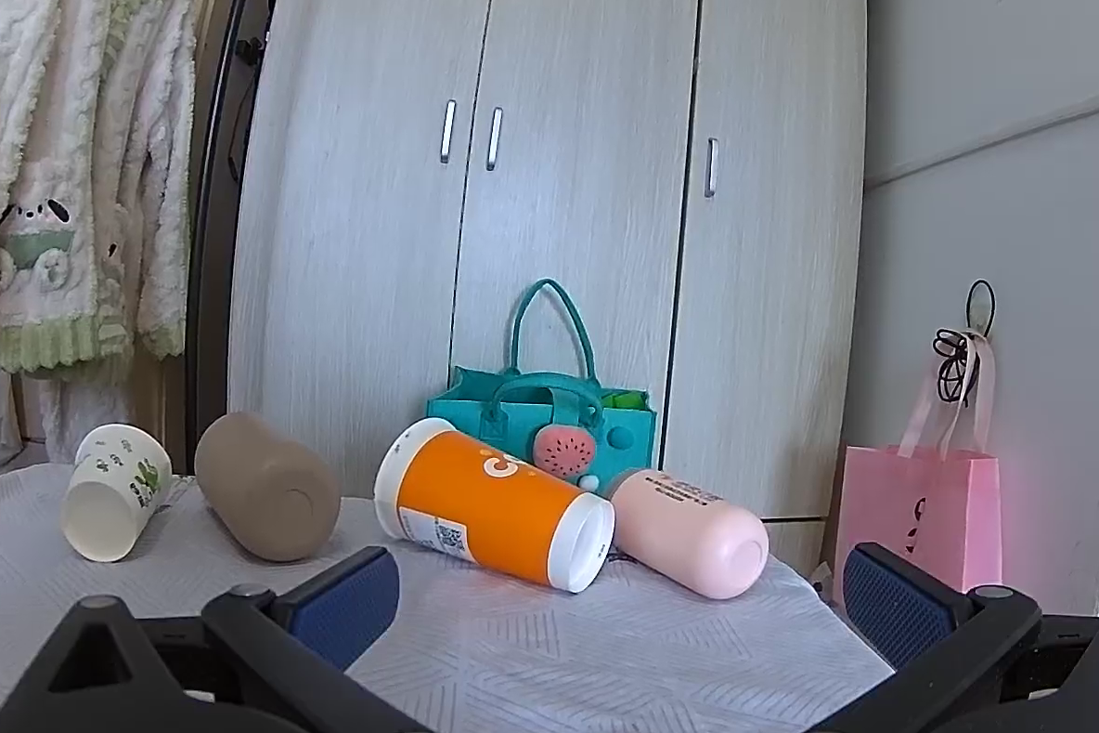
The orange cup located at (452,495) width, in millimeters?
69 mm
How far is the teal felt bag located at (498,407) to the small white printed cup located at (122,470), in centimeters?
51.3 cm
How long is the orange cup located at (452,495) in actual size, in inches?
5.9 in
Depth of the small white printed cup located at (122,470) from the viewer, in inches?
13.0 in
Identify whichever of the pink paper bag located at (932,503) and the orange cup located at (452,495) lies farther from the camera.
the pink paper bag
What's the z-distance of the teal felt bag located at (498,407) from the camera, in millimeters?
821 mm
